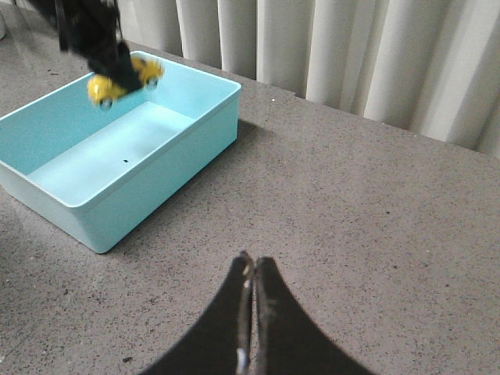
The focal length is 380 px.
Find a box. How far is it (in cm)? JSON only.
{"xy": [187, 155], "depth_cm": 54.8}
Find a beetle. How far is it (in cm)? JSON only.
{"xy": [102, 88], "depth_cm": 50.2}
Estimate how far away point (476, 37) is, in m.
0.54
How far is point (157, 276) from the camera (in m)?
0.47
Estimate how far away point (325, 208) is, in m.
0.54
